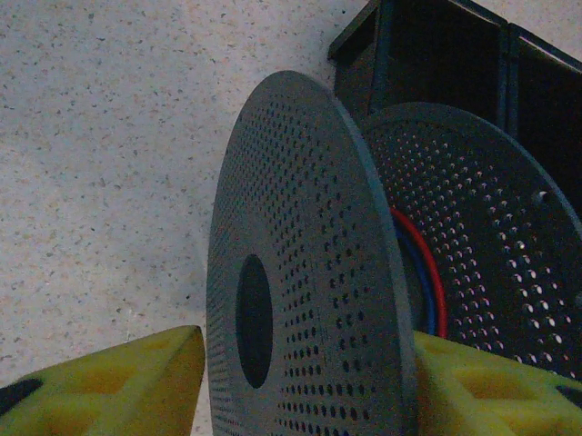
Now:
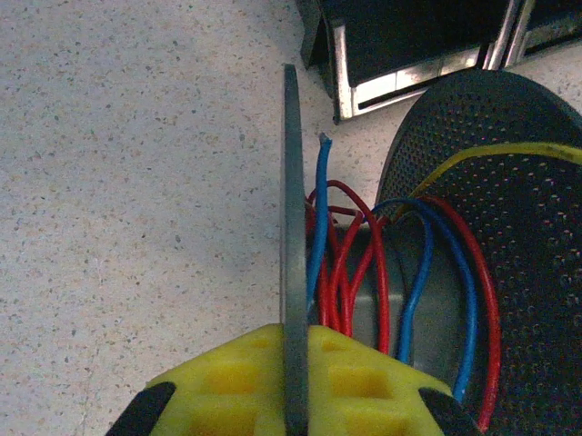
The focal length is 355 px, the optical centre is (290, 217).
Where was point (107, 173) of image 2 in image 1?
[170, 224]
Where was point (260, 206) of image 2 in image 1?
hidden
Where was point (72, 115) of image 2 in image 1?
[152, 155]
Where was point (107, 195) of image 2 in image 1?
[163, 246]
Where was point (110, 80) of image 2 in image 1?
[200, 135]
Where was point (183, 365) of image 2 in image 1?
on the gripper
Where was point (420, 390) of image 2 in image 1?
on the gripper
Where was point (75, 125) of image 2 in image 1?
[151, 166]
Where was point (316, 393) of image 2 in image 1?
on the gripper
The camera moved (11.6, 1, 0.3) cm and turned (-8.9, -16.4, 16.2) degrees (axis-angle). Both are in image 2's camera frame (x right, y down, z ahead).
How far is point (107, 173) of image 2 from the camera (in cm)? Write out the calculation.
Match in image 1: (170, 224)
Lens distortion: small
Without the rotation = (170, 224) rotated by (8.9, 16.4, -16.2) degrees = (273, 188)
Parallax in x = 273 − 107 = 166 px
Pixels from centre = 273 − 290 = -17 px
Depth = (focal length × move right − pixels from centre × move ahead) ÷ parallax = (355 × 11.6 − (-17) × 0.3) ÷ 166 = (4118 − (-5.1)) ÷ 166 = 4123.1 ÷ 166 = 24.8 cm
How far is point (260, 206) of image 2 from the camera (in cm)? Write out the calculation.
Match in image 1: hidden, so can't triangulate
Depth by eye ≈ 25.5 cm
